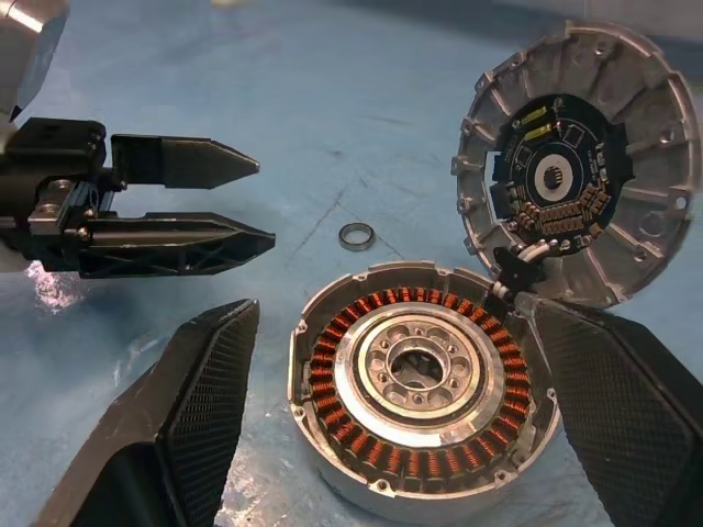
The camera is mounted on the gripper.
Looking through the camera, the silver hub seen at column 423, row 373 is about 16 cm away.
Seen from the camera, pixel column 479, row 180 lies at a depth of 18 cm.
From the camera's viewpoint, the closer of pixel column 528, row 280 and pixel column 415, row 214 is pixel column 528, row 280.
